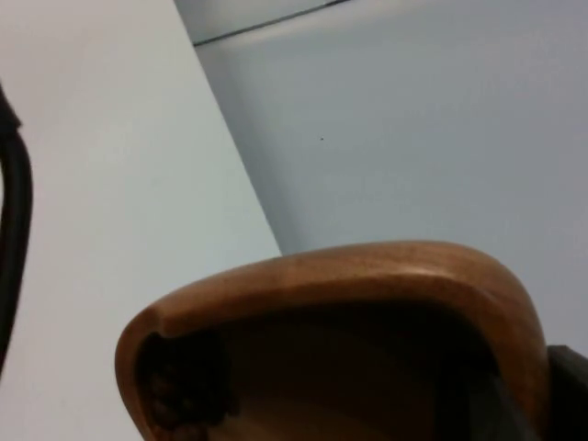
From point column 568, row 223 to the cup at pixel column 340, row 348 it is 38.4 cm.
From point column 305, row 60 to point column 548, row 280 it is 28.4 cm.
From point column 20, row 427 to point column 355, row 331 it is 32.0 cm.
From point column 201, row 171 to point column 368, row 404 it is 39.9 cm.
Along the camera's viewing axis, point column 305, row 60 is 48.4 cm out.
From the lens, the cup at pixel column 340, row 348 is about 13.0 cm away.
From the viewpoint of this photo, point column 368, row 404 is 13.3 cm away.
